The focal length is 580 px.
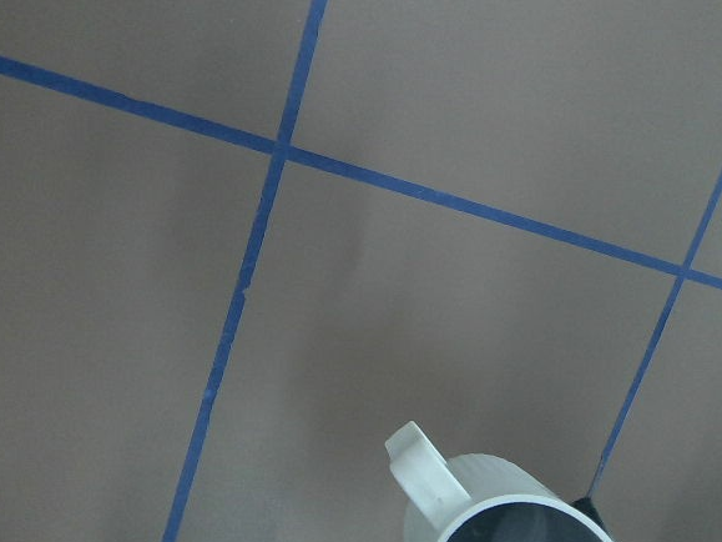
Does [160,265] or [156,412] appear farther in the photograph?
[156,412]

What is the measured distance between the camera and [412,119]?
1.356ft

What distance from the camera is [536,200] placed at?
1.518ft

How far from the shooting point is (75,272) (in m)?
0.373

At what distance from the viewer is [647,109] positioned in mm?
470

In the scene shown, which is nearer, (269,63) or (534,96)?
(269,63)

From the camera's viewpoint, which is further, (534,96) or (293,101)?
(534,96)

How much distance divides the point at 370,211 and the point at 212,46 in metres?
0.152

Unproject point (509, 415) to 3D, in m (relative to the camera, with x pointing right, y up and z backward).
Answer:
(0.132, -0.128, -0.515)

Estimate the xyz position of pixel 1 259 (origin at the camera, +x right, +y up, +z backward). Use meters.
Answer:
(-0.222, 0.007, -0.358)

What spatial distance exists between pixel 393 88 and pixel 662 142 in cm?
24.6

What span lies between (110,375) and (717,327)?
548 mm

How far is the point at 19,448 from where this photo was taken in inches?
15.46

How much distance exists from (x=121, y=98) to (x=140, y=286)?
0.121 metres

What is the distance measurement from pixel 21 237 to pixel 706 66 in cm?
53.1

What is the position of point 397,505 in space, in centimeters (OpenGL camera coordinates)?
(3.2, -20.4, -50.5)

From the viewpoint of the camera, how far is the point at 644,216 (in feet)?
1.640

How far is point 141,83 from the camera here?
355 millimetres

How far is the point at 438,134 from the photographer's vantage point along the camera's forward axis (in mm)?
422

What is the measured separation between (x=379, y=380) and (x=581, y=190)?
226 millimetres

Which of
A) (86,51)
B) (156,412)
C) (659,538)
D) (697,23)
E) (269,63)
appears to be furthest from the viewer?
(659,538)

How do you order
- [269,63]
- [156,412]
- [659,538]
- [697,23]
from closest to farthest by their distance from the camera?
[269,63]
[156,412]
[697,23]
[659,538]

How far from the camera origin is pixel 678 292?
1.763ft
